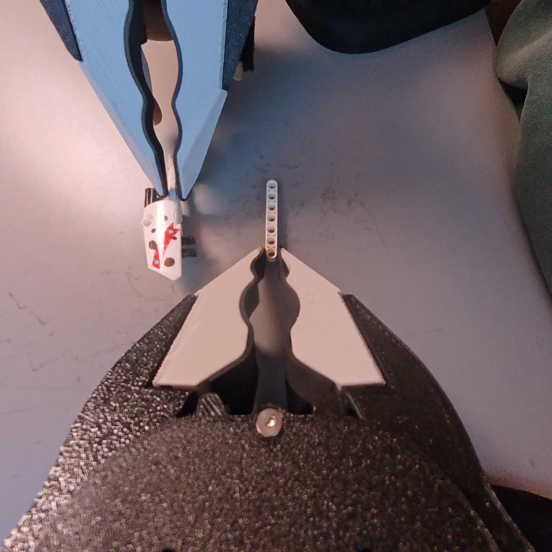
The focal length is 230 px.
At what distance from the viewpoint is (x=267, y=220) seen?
15.2 centimetres

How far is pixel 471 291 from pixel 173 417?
0.592 feet

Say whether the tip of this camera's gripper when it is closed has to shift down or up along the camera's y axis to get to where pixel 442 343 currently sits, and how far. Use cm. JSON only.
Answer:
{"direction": "down", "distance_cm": 5.6}

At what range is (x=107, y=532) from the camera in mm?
38

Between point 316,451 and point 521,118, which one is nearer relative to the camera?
point 316,451

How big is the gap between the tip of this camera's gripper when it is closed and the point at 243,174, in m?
0.07

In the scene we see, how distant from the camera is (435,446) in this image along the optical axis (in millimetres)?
52

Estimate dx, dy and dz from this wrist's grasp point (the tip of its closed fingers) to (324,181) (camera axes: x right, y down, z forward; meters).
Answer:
(0.035, -0.053, 0.014)

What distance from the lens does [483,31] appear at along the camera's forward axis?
0.20 meters

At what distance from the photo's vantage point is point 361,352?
0.07m

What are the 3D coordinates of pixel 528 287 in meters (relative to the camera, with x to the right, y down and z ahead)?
(0.165, 0.008, 0.151)

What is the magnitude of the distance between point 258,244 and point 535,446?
199 millimetres

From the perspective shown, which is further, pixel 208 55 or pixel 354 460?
pixel 208 55

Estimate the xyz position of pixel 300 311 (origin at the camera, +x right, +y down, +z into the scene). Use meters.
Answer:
(0.010, 0.014, 0.089)

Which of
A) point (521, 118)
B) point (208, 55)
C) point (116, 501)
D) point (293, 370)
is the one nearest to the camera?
point (116, 501)

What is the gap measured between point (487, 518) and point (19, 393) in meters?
0.21

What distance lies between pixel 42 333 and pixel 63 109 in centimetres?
16.7

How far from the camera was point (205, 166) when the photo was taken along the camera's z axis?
16.8cm

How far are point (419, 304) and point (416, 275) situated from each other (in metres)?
0.02

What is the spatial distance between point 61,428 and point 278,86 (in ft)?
0.89

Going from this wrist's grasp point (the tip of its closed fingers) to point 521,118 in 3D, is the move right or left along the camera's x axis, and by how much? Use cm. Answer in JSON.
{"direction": "right", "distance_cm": 17.1}

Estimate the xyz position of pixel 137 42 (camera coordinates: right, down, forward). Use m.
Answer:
(-0.067, -0.112, 0.111)

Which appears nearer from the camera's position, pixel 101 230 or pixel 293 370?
pixel 293 370

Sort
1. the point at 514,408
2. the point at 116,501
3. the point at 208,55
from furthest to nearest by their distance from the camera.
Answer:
the point at 514,408, the point at 208,55, the point at 116,501

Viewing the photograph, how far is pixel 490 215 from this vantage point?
16.2 cm

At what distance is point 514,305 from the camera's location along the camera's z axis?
0.15m

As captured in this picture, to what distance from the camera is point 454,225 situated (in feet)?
0.53
